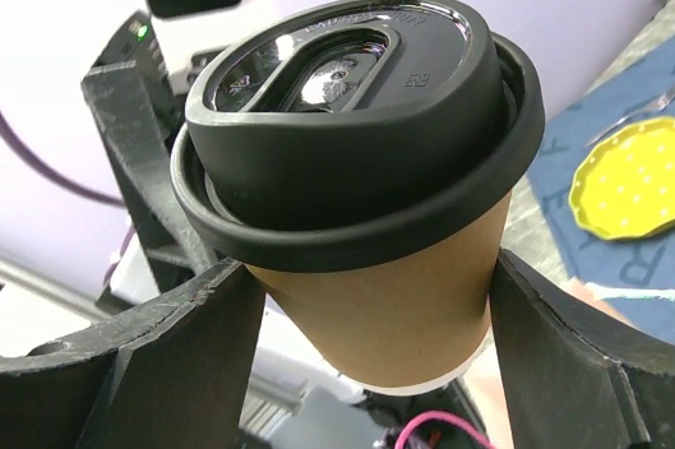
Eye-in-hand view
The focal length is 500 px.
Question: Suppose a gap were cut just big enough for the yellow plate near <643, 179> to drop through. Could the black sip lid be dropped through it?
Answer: yes

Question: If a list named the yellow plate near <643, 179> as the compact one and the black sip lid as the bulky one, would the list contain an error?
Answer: yes

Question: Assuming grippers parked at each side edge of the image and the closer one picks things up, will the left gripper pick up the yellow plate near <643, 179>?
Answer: no

